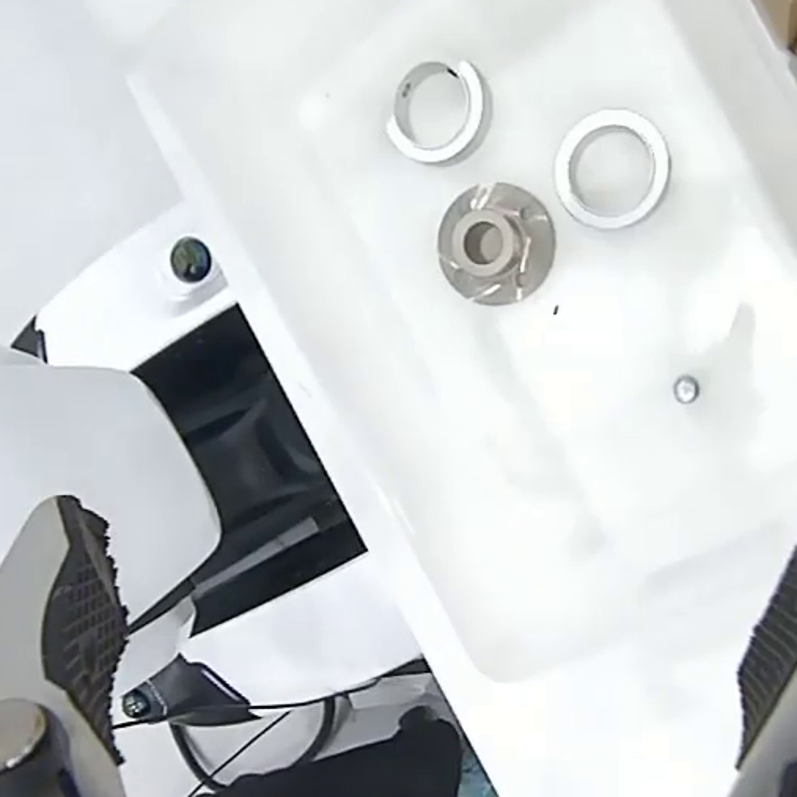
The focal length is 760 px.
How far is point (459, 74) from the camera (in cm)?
33.6
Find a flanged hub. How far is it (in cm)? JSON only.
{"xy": [495, 238], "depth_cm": 34.8}
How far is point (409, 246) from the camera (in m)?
0.37
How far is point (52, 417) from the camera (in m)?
0.42
